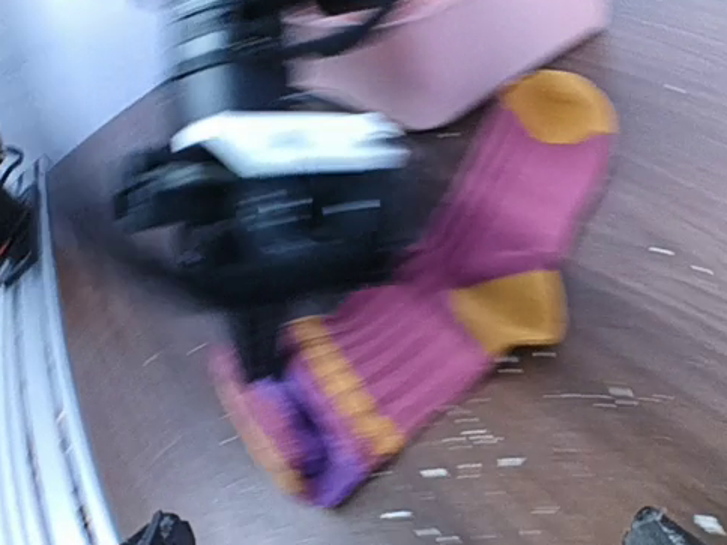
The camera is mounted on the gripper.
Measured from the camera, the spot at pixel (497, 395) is 19.1 cm away.
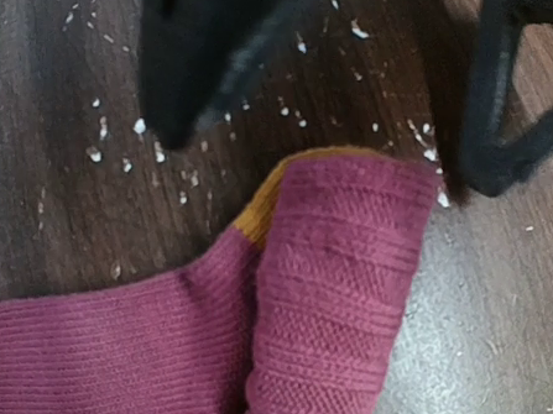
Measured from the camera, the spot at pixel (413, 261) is 7.6 cm away.
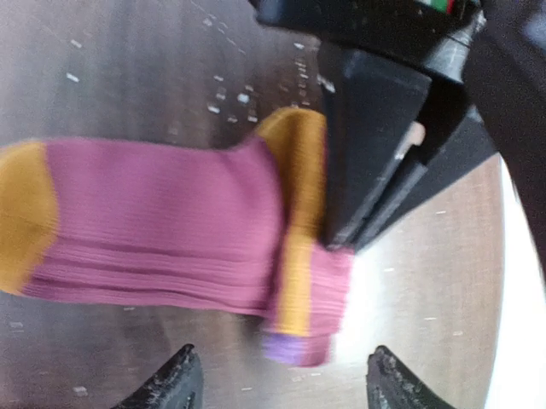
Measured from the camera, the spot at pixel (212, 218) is 11.7 cm away.
